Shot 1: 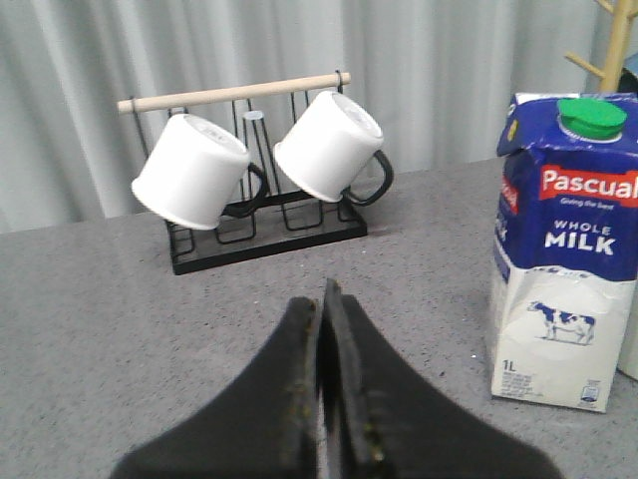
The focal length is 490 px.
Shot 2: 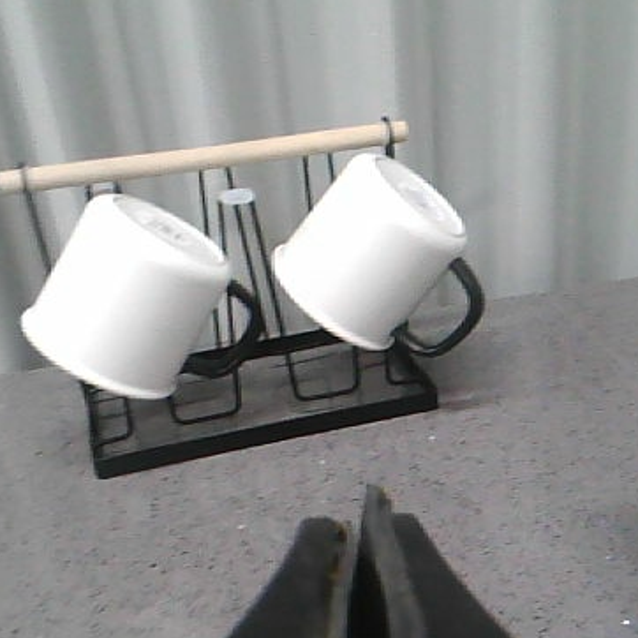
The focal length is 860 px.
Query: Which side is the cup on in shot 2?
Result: Left.
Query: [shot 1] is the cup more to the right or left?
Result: Left.
